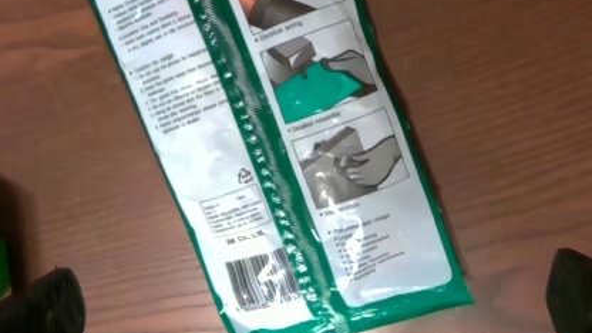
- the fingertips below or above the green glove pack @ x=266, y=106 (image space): below
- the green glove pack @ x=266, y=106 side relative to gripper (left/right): left
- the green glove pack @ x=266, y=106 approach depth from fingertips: 0.146 meters
